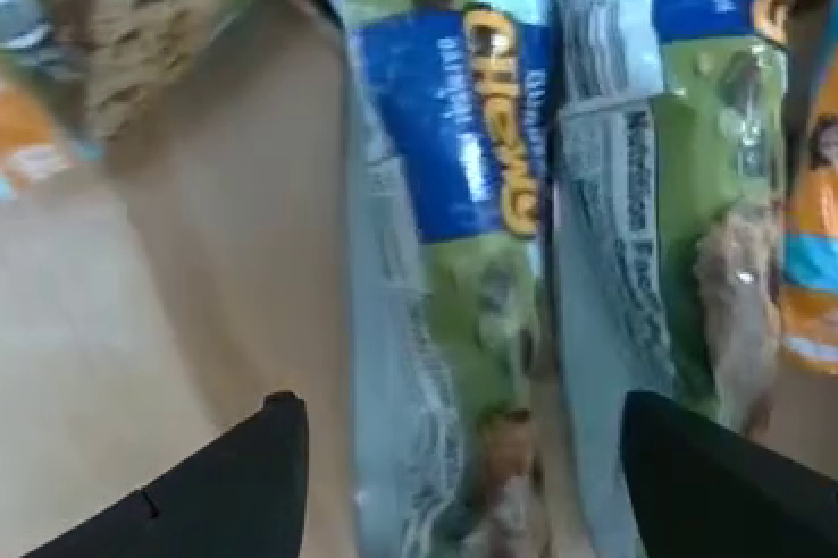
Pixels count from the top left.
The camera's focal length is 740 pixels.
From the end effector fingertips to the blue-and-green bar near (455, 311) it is 0.02 m.
